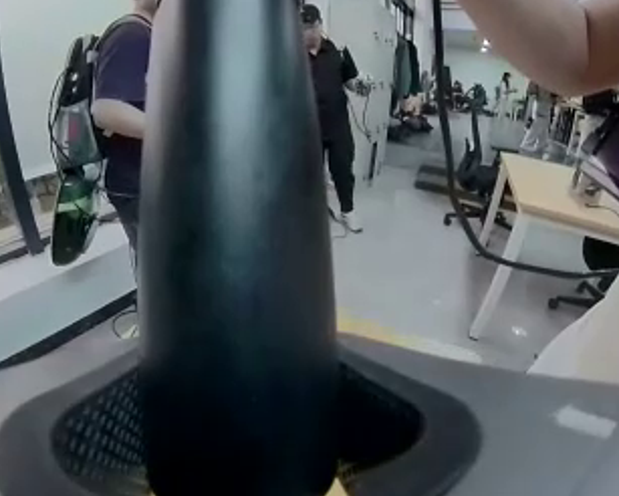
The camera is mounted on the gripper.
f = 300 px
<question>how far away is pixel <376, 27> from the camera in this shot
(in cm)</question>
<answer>237.2 cm</answer>
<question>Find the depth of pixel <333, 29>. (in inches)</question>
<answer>96.2 in</answer>
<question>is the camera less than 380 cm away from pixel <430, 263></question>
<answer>Yes</answer>
